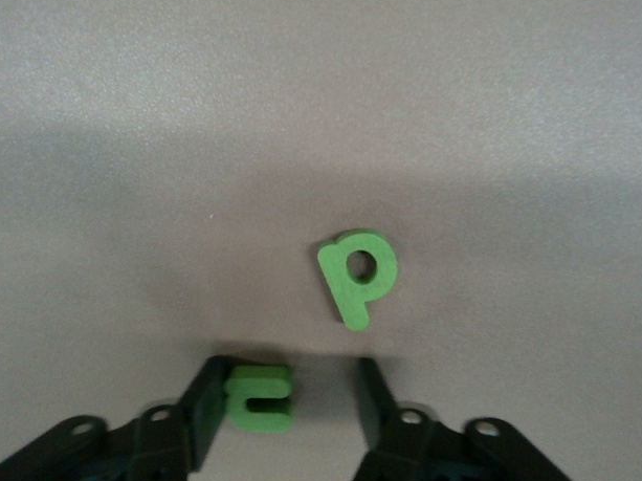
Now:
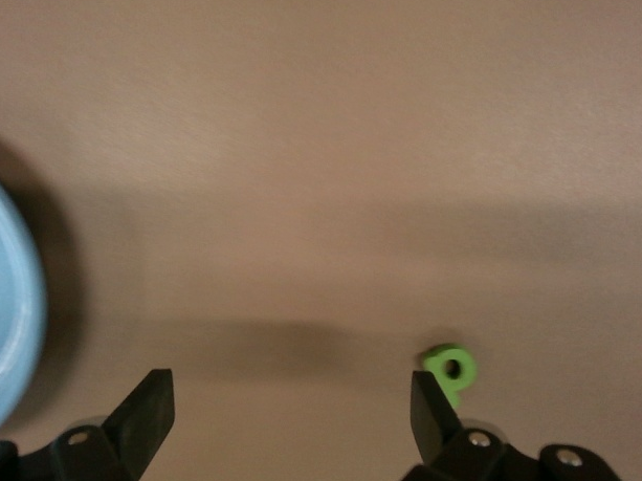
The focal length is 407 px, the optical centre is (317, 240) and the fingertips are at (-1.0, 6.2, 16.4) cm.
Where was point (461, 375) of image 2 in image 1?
[373, 277]
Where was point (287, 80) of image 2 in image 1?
out of view
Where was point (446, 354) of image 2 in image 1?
[353, 242]
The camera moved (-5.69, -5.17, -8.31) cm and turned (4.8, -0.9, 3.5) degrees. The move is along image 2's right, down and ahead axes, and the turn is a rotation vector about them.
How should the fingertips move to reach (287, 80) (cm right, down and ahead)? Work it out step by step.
In image 1: out of view, so can't triangulate
Depth ≈ 20.7 cm
Right of the camera = (x − centre x) × depth ÷ focal length = (287 − 317) × 20.7 ÷ 407 = -1.5 cm
Down from the camera = (y − centre y) × depth ÷ focal length = (80 − 240) × 20.7 ÷ 407 = -8.1 cm
Offset = (right, down, depth) − fingertips = (-1.5, -8.1, 20.7) − (-1.0, 6.2, 16.4) = (-0.5, -14.3, 4.3) cm
Between the fingers? no
